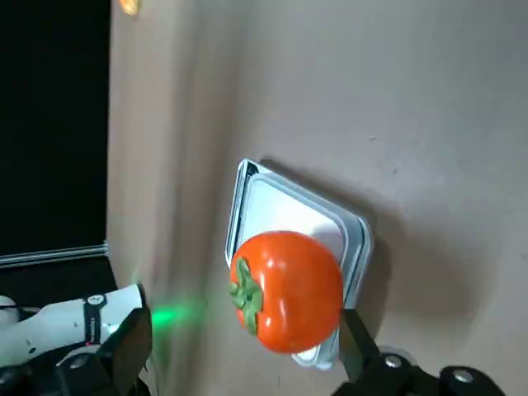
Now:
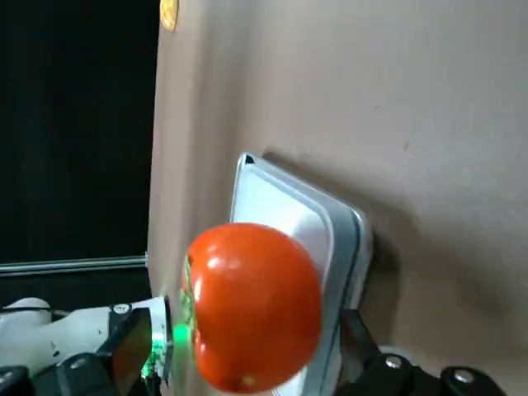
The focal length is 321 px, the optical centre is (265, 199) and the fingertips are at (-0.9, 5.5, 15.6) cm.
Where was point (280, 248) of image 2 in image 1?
[314, 250]
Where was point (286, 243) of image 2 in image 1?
[317, 246]
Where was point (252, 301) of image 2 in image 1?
[301, 290]
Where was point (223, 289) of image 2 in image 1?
[281, 283]
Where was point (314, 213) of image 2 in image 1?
[331, 220]
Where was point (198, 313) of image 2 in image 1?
[264, 300]
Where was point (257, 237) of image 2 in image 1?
[299, 243]
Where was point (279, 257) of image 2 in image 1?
[316, 257]
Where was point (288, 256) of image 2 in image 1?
[322, 256]
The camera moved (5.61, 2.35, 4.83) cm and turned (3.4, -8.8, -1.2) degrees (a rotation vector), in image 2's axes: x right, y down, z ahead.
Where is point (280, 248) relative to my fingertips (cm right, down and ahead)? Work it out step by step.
In image 1: (314, 250)
Lens distortion: small
Without the rotation = (314, 250) rotated by (-3.4, 8.8, 1.2) degrees = (366, 274)
Parallax in x = 366 - 280 = 86 px
Pixels from centre = 366 - 265 = 101 px
Depth = (focal length · move right - pixels from centre · move ahead) / parallax = (321 · 5.61 - 101 · 4.83) / 86 = (1800.81 - 487.83) / 86 = 1312.98 / 86 = 15.3 cm
Right of the camera = (x - centre x) · depth / focal length = (280 - 265) · 15.3 / 321 = 0.7 cm
Down from the camera = (y - centre y) · depth / focal length = (248 - 199) · 15.3 / 321 = 2.3 cm
From the fingertips = (right, down, depth) - fingertips = (0.7, 2.3, 15.3) - (-0.9, 5.5, 15.6) = (1.6, -3.2, -0.3) cm
Is that point where the fingertips would close? no
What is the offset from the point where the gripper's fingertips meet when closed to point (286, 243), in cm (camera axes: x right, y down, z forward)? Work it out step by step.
In image 1: (317, 246)
Lens distortion: small
Without the rotation = (317, 246) rotated by (-3.4, 8.8, 1.2) degrees = (369, 270)
Parallax in x = 369 - 286 = 83 px
Pixels from centre = 369 - 265 = 104 px
Depth = (focal length · move right - pixels from centre · move ahead) / parallax = (321 · 5.61 - 104 · 4.83) / 83 = (1800.81 - 502.32) / 83 = 1298.49 / 83 = 15.6 cm
Right of the camera = (x - centre x) · depth / focal length = (286 - 265) · 15.6 / 321 = 1.0 cm
Down from the camera = (y - centre y) · depth / focal length = (243 - 199) · 15.6 / 321 = 2.1 cm
From the fingertips = (right, down, depth) - fingertips = (1.0, 2.1, 15.6) - (-0.9, 5.5, 15.6) = (1.9, -3.4, 0.0) cm
Is that point where the fingertips would close? no
